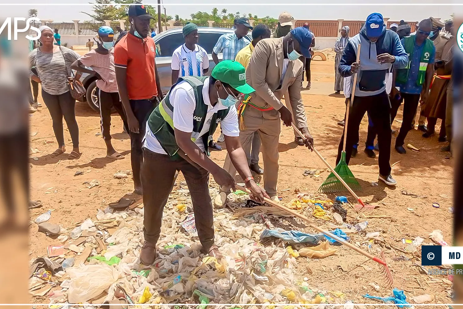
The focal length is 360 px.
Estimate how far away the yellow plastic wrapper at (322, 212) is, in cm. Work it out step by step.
Edge pixels: (312, 211), (330, 219)
Actual size ≈ 23.6 cm
Size in pixels = √((330 - 312)² + (219 - 211)²) = 20 px
Depth = focal length × actual size / size in pixels = 360 × 23.6 / 20 = 424.8 cm
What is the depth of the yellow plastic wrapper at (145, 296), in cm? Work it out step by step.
Edge pixels: (148, 287), (139, 303)
Actual size ≈ 15.6 cm
Size in pixels = √((148 - 139)² + (303 - 287)²) = 18 px
Depth = focal length × actual size / size in pixels = 360 × 15.6 / 18 = 312.0 cm
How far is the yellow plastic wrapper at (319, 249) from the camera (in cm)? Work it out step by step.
Edge pixels: (300, 256), (331, 248)
Actual size ≈ 33.0 cm
Size in pixels = √((331 - 300)² + (256 - 248)²) = 32 px
Depth = focal length × actual size / size in pixels = 360 × 33.0 / 32 = 371.2 cm
